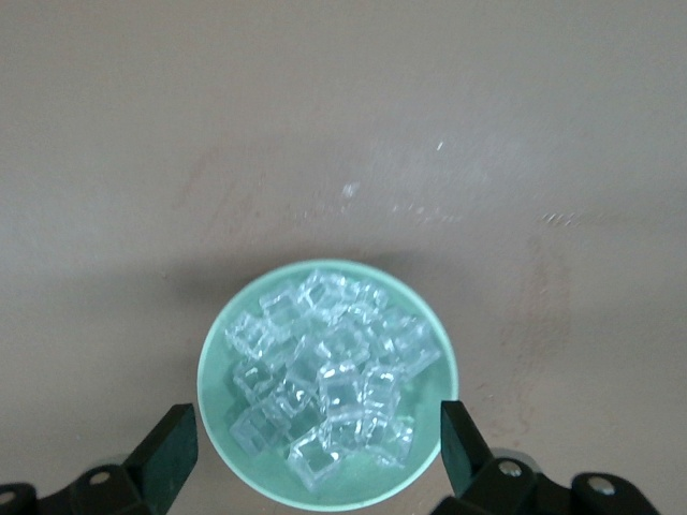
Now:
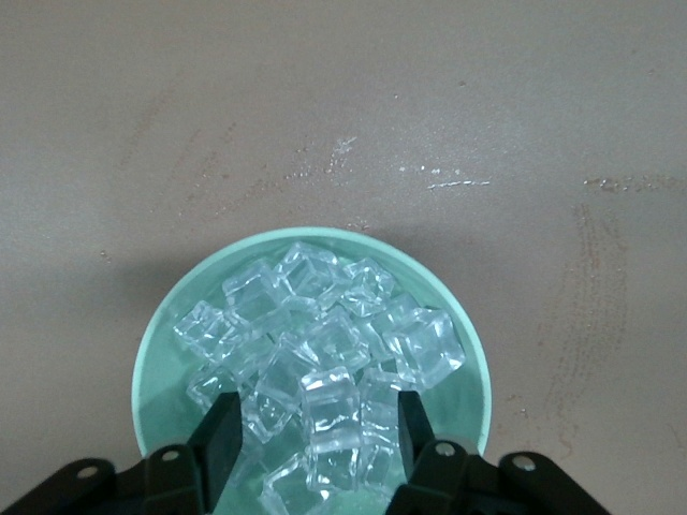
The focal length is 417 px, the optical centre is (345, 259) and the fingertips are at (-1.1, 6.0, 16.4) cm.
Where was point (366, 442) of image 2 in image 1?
[367, 417]
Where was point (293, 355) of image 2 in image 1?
[312, 353]
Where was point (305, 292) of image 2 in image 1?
[321, 306]
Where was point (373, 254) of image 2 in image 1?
[372, 277]
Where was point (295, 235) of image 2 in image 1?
[314, 265]
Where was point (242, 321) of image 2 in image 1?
[274, 327]
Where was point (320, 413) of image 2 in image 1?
[334, 393]
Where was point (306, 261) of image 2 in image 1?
[322, 283]
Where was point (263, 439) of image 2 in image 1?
[290, 414]
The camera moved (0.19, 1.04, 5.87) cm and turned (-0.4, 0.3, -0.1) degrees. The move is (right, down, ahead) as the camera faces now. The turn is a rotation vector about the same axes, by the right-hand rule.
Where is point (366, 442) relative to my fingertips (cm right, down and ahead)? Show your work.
Match in image 1: (367, 417)
Lens distortion: small
Corrected for the turn = (367, 417) rotated by (0.4, -0.3, 0.1) degrees = (364, 414)
Parallax in y = 414 - 442 = -28 px
Pixels from centre = 414 - 259 = 155 px
Depth = (focal length × move down - pixels from centre × move ahead) / parallax = (417 × 1.04 - 155 × 5.87) / (-28) = (433.68 - 909.85) / (-28) = -476.17 / (-28) = 17.0 cm
Right of the camera = (x - centre x) × depth / focal length = (366 - 345) × 17.0 / 417 = 0.9 cm
Down from the camera = (y - centre y) × depth / focal length = (442 - 259) × 17.0 / 417 = 7.5 cm
From the fingertips = (right, down, depth) - fingertips = (0.9, 7.5, 17.0) - (-1.1, 6.0, 16.4) = (2.0, 1.5, 0.6) cm
If I closed now, would that point be between the fingertips? maybe
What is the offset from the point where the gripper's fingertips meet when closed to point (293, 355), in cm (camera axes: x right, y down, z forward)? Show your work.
Match in image 1: (312, 353)
Lens distortion: small
Corrected for the turn = (312, 353) rotated by (0.4, -0.3, 0.1) degrees = (310, 350)
Parallax in x = 310 - 293 = 17 px
Pixels from centre = 310 - 345 = -35 px
Depth = (focal length × move right - pixels from centre × move ahead) / parallax = (417 × 0.19 - (-35) × 5.87) / 17 = (79.23 - (-205.45)) / 17 = 284.68 / 17 = 16.7 cm
Right of the camera = (x - centre x) × depth / focal length = (293 - 345) × 16.7 / 417 = -2.1 cm
Down from the camera = (y - centre y) × depth / focal length = (355 - 259) × 16.7 / 417 = 3.8 cm
From the fingertips = (right, down, depth) - fingertips = (-2.1, 3.8, 16.7) - (-1.1, 6.0, 16.4) = (-1.0, -2.2, 0.3) cm
If I closed now, would that point be between the fingertips? no
